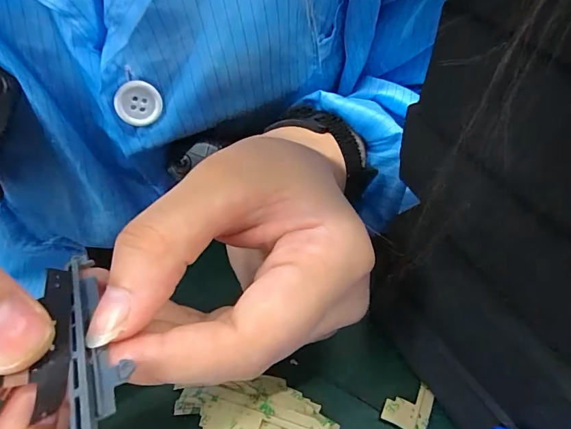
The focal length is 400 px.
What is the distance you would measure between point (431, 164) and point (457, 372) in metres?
0.083

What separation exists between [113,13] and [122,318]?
0.395 ft

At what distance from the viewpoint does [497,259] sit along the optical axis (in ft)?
0.432

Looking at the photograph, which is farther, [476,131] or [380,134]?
[380,134]

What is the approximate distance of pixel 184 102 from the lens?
0.193 metres

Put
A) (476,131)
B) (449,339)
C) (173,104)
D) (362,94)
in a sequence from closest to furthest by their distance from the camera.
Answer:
(476,131) → (449,339) → (173,104) → (362,94)

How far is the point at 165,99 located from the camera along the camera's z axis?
0.192m

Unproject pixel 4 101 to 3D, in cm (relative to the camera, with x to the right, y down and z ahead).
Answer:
(-12.1, -4.8, 18.3)

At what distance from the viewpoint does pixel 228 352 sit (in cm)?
10.3

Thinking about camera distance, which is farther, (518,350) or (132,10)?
(132,10)

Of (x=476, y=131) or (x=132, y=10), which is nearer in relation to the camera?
(x=476, y=131)

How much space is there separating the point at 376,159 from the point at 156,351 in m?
0.156

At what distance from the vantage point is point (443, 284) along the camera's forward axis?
0.510 feet

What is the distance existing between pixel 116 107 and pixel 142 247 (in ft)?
0.329

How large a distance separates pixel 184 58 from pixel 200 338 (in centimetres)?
13.0

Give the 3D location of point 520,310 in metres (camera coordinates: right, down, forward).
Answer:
(0.077, 0.031, 0.126)

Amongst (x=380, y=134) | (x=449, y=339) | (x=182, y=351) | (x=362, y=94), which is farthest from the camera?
(x=362, y=94)

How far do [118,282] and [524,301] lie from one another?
0.402ft

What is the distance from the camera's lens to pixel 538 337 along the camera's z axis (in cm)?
12.0

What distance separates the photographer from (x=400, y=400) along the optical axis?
0.564 ft

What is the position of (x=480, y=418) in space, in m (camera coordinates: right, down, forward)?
(0.075, 0.078, 0.146)

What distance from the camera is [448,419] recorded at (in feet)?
0.545

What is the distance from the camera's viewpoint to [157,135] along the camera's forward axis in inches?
7.84
